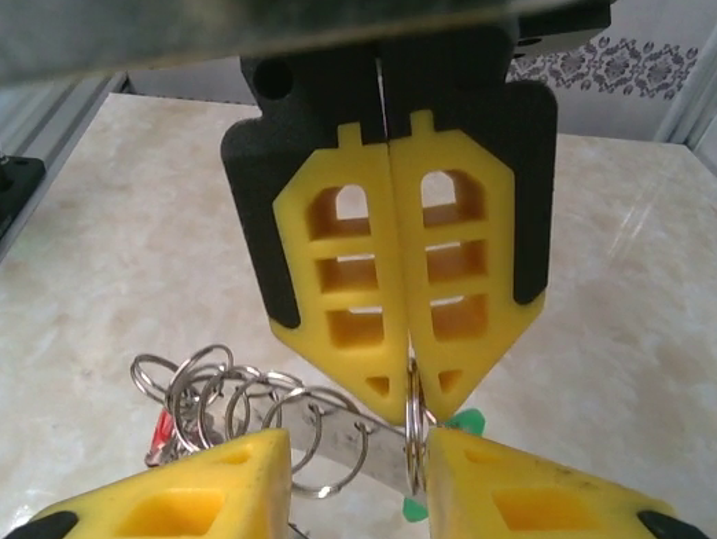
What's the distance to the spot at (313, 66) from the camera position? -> 3.1 in
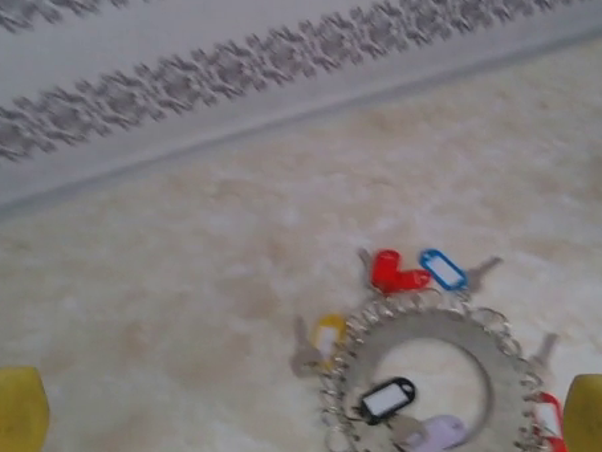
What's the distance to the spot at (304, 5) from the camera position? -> 21.3 in
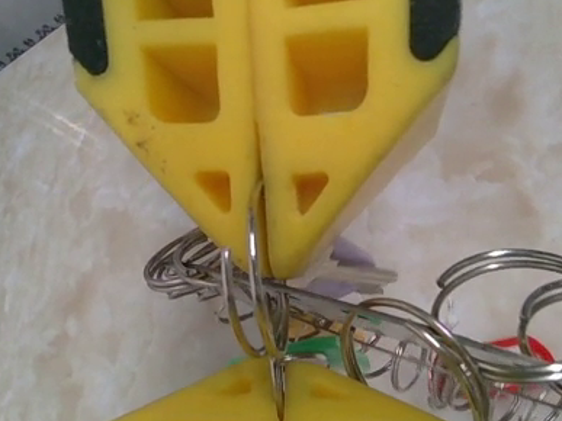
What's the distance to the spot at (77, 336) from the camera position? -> 16.6 in
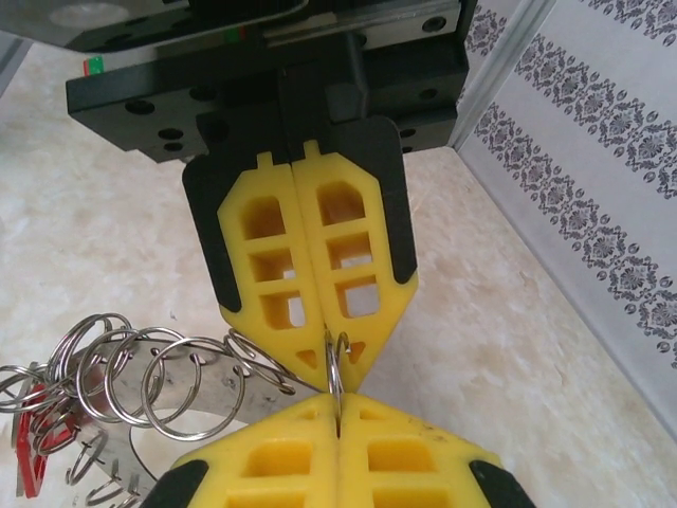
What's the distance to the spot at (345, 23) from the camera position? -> 3.8 in
